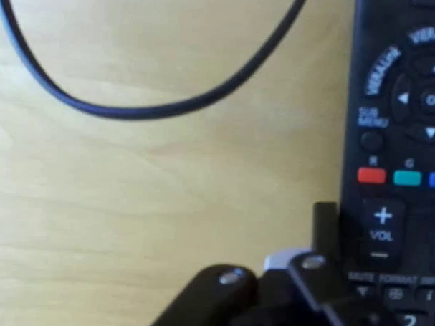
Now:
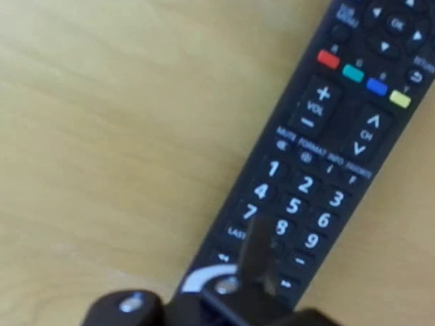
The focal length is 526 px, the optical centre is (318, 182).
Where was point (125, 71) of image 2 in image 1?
[143, 232]
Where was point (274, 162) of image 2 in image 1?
hidden
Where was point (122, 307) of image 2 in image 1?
on the gripper
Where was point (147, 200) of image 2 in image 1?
out of view
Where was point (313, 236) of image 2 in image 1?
out of view
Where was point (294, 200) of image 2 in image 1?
out of view
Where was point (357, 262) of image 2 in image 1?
out of view
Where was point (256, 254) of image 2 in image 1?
on the gripper
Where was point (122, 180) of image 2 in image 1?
out of view
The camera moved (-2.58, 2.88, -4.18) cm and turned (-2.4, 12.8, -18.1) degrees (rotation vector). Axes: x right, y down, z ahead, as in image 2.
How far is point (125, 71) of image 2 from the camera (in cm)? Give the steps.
Same point in image 1: (143, 232)
Lens distortion: small
Corrected for the turn = (143, 232) rotated by (2.4, -12.8, 18.1) degrees = (-3, 132)
Parallax in x = -3 − 125 = -128 px
Pixels from centre = -3 − 318 = -321 px
Depth = (focal length × move right − pixels from centre × move ahead) / parallax = (526 × (-2.58) − (-321) × (-4.18)) / (-128) = (-1357.08 − 1341.78) / (-128) = -2698.86 / (-128) = 21.1 cm
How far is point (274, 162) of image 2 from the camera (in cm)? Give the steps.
Same point in image 1: hidden, so can't triangulate
Depth ≈ 20.4 cm
